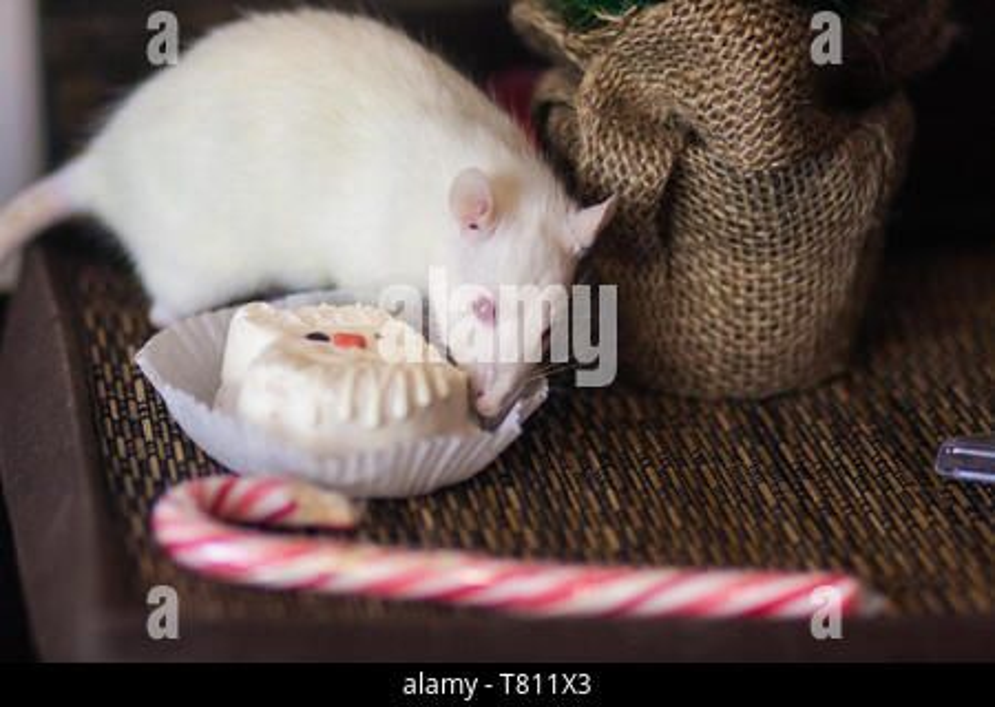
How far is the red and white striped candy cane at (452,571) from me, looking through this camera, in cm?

about 37.7cm

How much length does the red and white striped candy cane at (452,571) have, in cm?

about 14.3cm

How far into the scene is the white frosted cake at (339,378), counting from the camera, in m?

about 0.399m

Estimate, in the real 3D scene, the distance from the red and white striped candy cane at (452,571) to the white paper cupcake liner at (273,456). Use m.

about 0.050m

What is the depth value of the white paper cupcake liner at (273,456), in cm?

about 39.9cm

